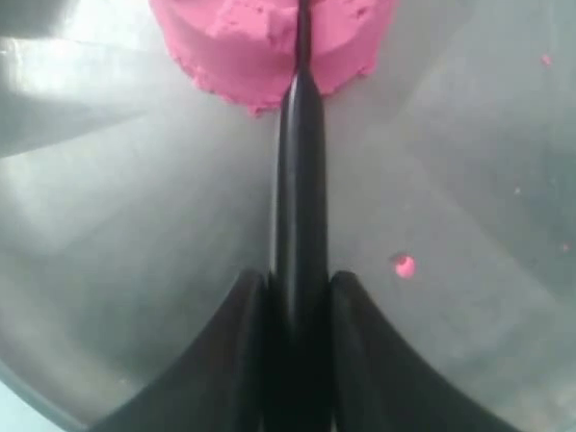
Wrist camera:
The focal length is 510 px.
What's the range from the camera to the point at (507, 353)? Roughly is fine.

16 cm

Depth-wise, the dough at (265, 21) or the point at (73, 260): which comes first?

the dough at (265, 21)

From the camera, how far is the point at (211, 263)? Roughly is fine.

16 cm

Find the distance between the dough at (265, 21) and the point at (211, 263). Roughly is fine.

8 cm

